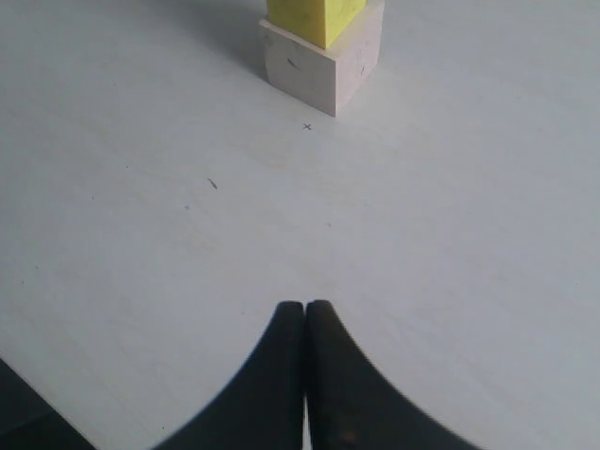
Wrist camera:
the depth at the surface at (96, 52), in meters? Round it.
The surface at (96, 52) sits about 0.51 meters away.
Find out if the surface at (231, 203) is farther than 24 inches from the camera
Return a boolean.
false
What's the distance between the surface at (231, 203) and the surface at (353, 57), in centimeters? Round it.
Close to 17 centimeters.
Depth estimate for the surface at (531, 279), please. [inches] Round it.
15 inches.
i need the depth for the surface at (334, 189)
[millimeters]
422 millimeters from the camera.
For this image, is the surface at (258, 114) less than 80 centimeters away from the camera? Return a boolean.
true
